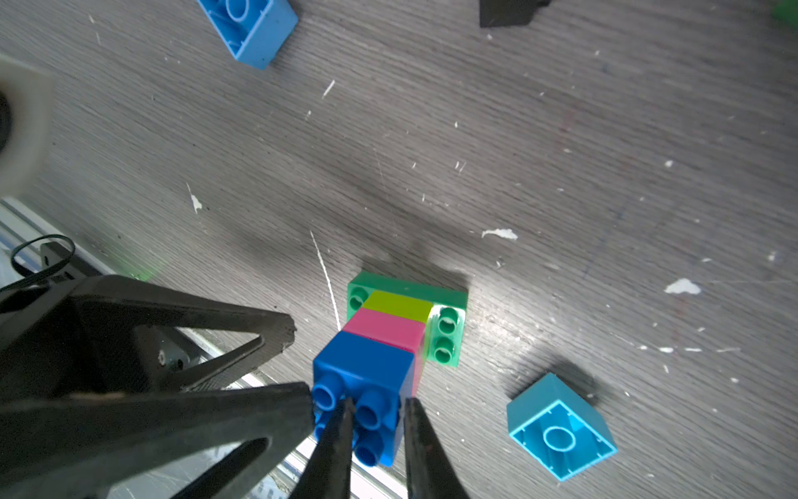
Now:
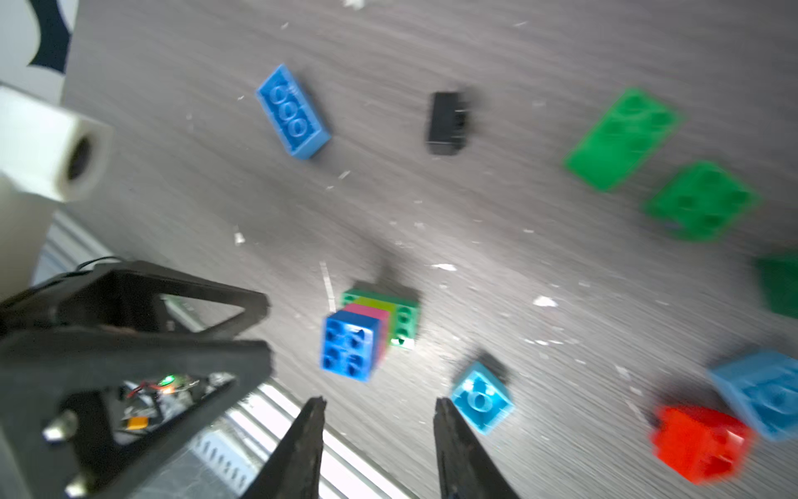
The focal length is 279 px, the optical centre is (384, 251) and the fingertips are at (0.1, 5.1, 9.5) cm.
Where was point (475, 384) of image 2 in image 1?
[553, 413]
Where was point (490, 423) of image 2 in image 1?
[572, 467]
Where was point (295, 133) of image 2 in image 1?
[237, 15]
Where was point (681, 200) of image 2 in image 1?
out of view
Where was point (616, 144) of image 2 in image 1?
out of view
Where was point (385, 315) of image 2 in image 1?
[421, 332]
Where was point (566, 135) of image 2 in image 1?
out of view
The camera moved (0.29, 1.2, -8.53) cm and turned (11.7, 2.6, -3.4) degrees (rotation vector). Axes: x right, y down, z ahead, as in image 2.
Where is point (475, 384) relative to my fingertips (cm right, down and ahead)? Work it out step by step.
Match in image 1: (553, 413)
Lens distortion: small
Without the rotation = (553, 413) rotated by (-11.7, -2.6, 3.4) degrees = (549, 506)
Parallax in y = 506 - 384 = 122 px
Pixels from centre = 506 - 251 = 255 px
Depth = (focal length · move down - pixels from centre · move ahead) / parallax = (279 · 1.2 - 255 · (-8.53)) / 122 = (334.8 - (-2175.15)) / 122 = 2509.95 / 122 = 20.6 cm
Right of the camera ≈ 6.7 cm
Down from the camera ≈ 9.2 cm
From the fingertips = (right, down, depth) - fingertips = (6.7, 9.2, 20.6) - (0.1, 5.1, 9.5) = (6.6, 4.1, 11.1) cm
Between the fingers? no
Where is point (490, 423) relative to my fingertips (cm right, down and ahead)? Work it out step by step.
Match in image 1: (572, 467)
Lens distortion: small
Without the rotation = (572, 467) rotated by (-11.7, -2.6, 3.4) degrees = (575, 581)
Parallax in y = 581 - 423 = 158 px
Pixels from centre = 581 - 251 = 330 px
Depth = (focal length · move down - pixels from centre · move ahead) / parallax = (279 · 1.2 - 330 · (-8.53)) / 158 = (334.8 - (-2814.9)) / 158 = 3149.7 / 158 = 19.9 cm
Right of the camera ≈ 7.6 cm
Down from the camera ≈ 11.4 cm
From the fingertips = (right, down, depth) - fingertips = (7.6, 11.4, 19.9) - (0.1, 5.1, 9.5) = (7.5, 6.3, 10.4) cm
Between the fingers? no
